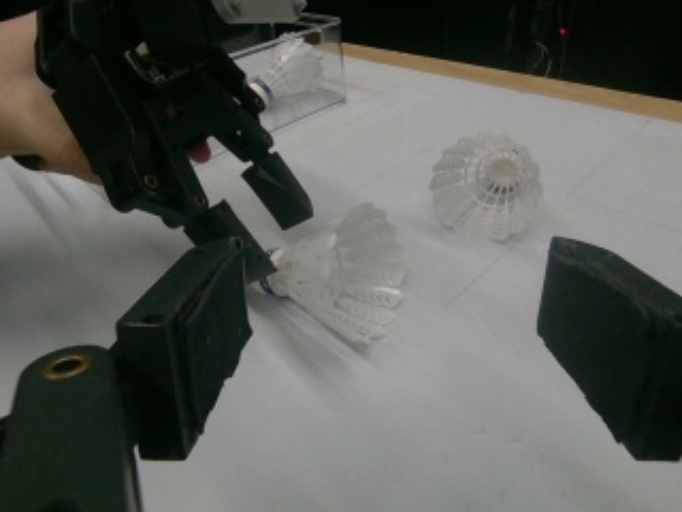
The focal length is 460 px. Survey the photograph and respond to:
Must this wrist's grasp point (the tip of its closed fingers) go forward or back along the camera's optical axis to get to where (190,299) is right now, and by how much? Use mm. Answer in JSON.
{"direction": "back", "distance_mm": 35}

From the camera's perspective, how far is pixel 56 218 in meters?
0.35

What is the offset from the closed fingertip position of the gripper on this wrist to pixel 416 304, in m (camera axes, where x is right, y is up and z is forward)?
(0.028, -0.022, 0.131)

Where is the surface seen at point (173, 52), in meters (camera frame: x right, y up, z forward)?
(-0.071, 0.087, 0.197)

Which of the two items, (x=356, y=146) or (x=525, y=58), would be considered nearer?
(x=356, y=146)

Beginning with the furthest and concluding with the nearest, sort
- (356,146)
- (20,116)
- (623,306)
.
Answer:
1. (356,146)
2. (20,116)
3. (623,306)

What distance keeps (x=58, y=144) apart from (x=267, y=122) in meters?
0.23

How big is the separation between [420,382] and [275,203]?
13.1 cm

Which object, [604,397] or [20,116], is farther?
[20,116]

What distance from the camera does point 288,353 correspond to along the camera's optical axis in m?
0.23

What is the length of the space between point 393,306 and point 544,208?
0.425 ft

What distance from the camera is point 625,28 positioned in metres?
1.50

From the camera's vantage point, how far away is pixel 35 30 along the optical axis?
207mm

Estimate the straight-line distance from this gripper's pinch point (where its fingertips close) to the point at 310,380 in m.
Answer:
0.12

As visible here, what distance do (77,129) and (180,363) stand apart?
169 mm

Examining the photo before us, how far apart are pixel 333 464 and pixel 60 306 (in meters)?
0.19

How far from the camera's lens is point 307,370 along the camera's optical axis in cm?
21.5

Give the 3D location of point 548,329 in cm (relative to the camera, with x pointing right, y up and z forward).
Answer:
(4.5, -1.6, 9.7)

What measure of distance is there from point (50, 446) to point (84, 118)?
18.0 cm

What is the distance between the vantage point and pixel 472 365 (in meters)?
0.21

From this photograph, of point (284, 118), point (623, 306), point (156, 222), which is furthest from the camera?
point (284, 118)

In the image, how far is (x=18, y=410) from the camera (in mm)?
57

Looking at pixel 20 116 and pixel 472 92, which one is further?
pixel 472 92

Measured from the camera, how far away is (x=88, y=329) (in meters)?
0.25

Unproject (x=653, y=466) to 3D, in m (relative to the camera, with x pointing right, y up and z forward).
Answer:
(0.115, -0.077, 0.165)

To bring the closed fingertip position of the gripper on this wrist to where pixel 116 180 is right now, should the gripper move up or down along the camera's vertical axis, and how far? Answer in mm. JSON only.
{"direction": "up", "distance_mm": 36}

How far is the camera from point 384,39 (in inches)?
66.27
